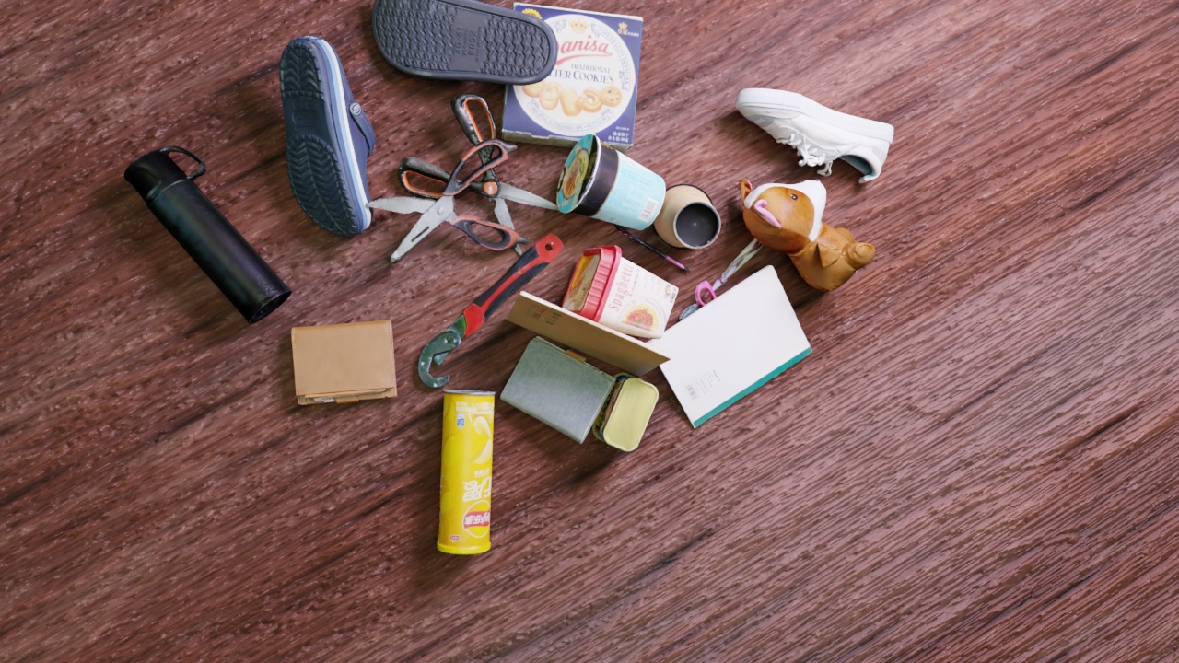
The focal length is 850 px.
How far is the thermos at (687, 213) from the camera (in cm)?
114.5
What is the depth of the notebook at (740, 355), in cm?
119.7
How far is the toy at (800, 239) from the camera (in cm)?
116.7
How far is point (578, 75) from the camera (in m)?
1.143
